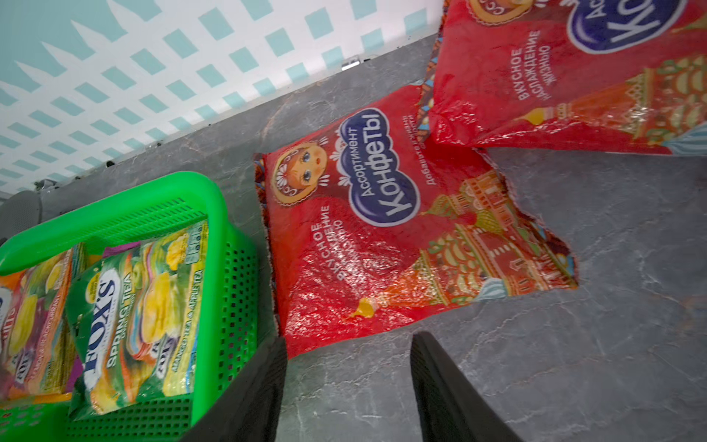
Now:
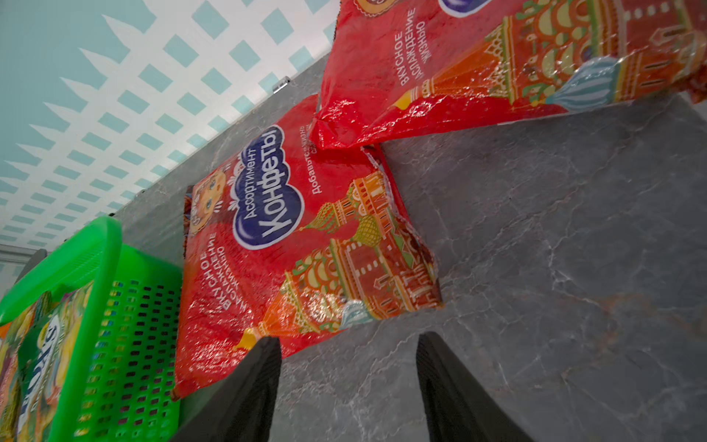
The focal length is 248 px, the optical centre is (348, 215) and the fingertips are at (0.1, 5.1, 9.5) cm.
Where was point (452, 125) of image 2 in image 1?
[575, 146]
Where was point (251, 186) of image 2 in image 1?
[359, 165]
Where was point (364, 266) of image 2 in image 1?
[496, 248]
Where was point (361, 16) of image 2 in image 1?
[472, 20]
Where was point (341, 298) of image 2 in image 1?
[482, 275]
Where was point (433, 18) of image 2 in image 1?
[560, 46]
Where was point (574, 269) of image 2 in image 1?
[660, 274]
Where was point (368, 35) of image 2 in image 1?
[481, 42]
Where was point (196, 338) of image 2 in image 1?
[309, 305]
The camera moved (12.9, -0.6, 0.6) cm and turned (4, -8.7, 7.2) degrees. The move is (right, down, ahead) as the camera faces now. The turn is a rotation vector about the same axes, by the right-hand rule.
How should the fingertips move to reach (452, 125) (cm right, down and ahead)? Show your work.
In image 1: (575, 146)
Lens distortion: small
Without the rotation = (575, 146) rotated by (-4, 8.7, -7.2) degrees = (637, 120)
Disparity in x = 637 - 452 = 185 px
Pixels from centre = 637 - 348 = 289 px
Depth = (focal length × move right - pixels from centre × move ahead) / disparity = (248 × 12.9 - 289 × 0.6) / 185 = (3199.2 - 173.4) / 185 = 3025.8 / 185 = 16.4 cm
Right of the camera ≈ 6.9 cm
Down from the camera ≈ -5.5 cm
From the fingertips = (right, down, depth) - fingertips = (6.9, -5.5, 16.4) - (0.1, 5.1, 9.5) = (6.8, -10.6, 6.9) cm
Between the fingers? no
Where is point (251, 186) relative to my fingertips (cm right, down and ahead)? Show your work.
In image 1: (359, 165)
Lens distortion: small
Without the rotation = (359, 165) rotated by (-4, 8.7, -7.2) degrees = (391, 179)
Disparity in x = 391 - 251 = 140 px
Pixels from centre = 391 - 348 = 43 px
Depth = (focal length × move right - pixels from centre × move ahead) / disparity = (248 × 12.9 - 43 × 0.6) / 140 = (3199.2 - 25.8) / 140 = 3173.4 / 140 = 22.7 cm
Right of the camera ≈ -8.9 cm
Down from the camera ≈ -2.4 cm
From the fingertips = (right, down, depth) - fingertips = (-8.9, -2.4, 22.7) - (0.1, 5.1, 9.5) = (-9.0, -7.5, 13.2) cm
Between the fingers? no
